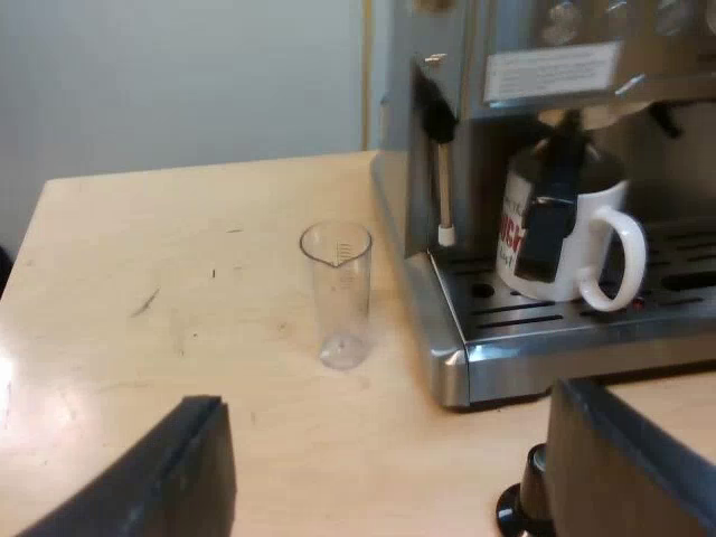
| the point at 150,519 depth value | 0.08 m |
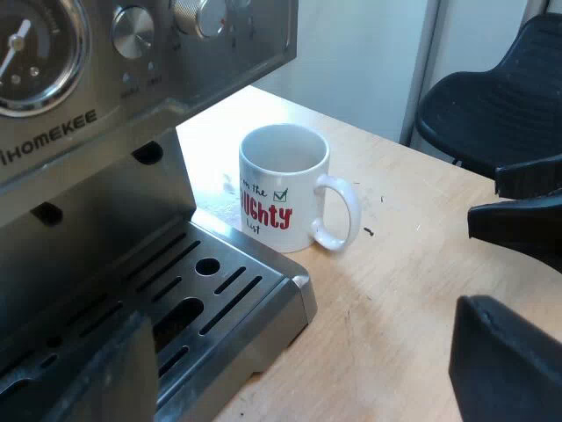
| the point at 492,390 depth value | 0.10 m |
